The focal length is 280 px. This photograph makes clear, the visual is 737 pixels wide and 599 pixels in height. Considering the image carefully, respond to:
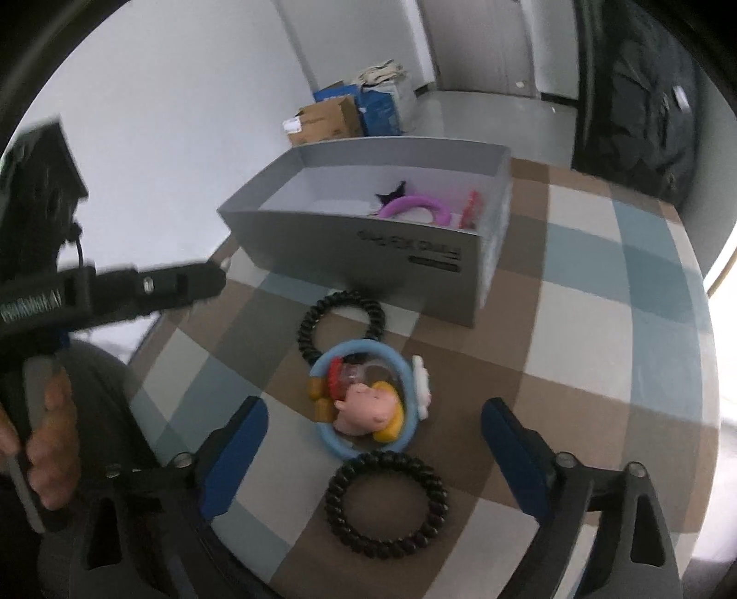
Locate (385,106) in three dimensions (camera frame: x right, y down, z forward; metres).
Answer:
(0.045, -1.004, 1.057)

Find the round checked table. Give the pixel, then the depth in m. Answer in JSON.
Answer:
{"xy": [599, 323], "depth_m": 0.123}

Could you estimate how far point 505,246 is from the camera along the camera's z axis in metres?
0.171

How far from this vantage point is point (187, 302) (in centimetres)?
10.8

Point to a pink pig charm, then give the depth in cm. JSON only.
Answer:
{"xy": [369, 406], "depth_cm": 11.0}

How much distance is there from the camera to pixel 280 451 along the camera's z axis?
12.9 centimetres

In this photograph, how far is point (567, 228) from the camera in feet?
0.544

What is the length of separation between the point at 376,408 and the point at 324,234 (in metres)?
0.088

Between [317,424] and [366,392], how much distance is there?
0.032m

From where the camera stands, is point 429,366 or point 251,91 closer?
point 429,366

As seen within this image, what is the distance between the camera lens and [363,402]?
0.111 metres

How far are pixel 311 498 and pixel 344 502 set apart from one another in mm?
17

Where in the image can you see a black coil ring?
(386, 498)

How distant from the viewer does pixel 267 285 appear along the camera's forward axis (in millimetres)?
203

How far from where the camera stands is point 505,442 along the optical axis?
0.081m

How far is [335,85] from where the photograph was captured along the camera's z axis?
1.067 m

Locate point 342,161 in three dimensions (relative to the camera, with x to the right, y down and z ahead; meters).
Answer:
(-0.027, -0.129, 0.204)

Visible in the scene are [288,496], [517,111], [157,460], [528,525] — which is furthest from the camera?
[517,111]

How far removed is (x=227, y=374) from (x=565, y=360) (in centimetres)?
19.7

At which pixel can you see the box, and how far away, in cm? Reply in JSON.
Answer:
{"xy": [369, 249], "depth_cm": 13.1}

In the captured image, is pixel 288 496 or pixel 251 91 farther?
pixel 251 91
